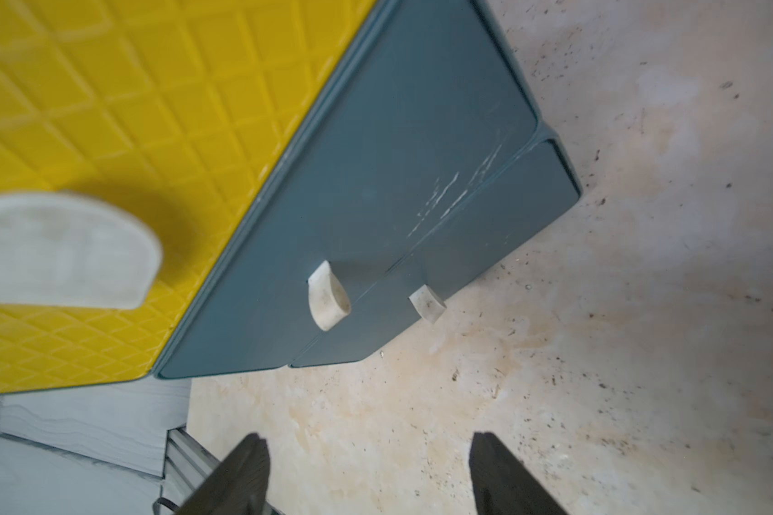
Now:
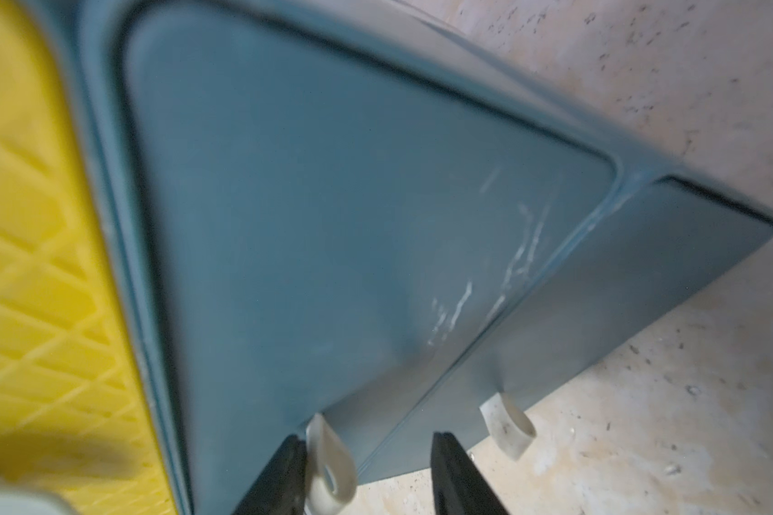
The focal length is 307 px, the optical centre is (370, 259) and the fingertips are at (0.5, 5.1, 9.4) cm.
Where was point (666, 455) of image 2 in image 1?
[509, 325]
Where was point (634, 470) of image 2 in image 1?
[491, 337]
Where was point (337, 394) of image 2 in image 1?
[341, 255]
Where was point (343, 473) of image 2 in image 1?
[342, 302]
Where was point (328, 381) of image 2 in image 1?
[345, 239]
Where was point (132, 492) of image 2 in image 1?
[156, 306]
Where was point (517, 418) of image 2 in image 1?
[437, 298]
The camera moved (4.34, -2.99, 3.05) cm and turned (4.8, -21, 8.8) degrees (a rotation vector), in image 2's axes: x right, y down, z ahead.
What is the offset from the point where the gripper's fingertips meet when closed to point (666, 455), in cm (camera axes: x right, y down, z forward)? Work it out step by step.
In image 1: (509, 325)
Lens distortion: small
With the camera's turn undone = (509, 325) rotated by (-4.8, 21, -8.8) degrees = (702, 337)
Disparity in y = 337 − 455 = -118 px
Pixels from centre = 337 − 259 = 78 px
Depth = (focal length × move down − pixels from centre × move ahead) / disparity = (307 × (-2.99) − 78 × 3.05) / (-118) = (-917.93 − 237.9) / (-118) = -1155.83 / (-118) = 9.8 cm
Right of the camera ≈ 9.5 cm
Down from the camera ≈ 5.9 cm
Offset = (right, down, depth) − fingertips = (9.5, 5.9, 9.8) − (0.5, 5.1, 9.4) = (9.0, 0.8, 0.4) cm
Between the fingers? no
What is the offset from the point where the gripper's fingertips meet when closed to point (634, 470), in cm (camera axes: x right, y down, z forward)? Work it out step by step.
In image 1: (491, 337)
Lens distortion: small
With the camera's turn undone = (491, 337) rotated by (-4.8, 21, -8.8) degrees = (675, 355)
Disparity in y = 355 − 470 = -115 px
Pixels from centre = 355 − 259 = 96 px
Depth = (focal length × move down − pixels from centre × move ahead) / disparity = (307 × (-2.99) − 96 × 3.05) / (-115) = (-917.93 − 292.8) / (-115) = -1210.73 / (-115) = 10.5 cm
Right of the camera ≈ 9.1 cm
Down from the camera ≈ 6.7 cm
Offset = (right, down, depth) − fingertips = (9.1, 6.7, 10.5) − (0.5, 5.1, 9.4) = (8.6, 1.6, 1.1) cm
Between the fingers? no
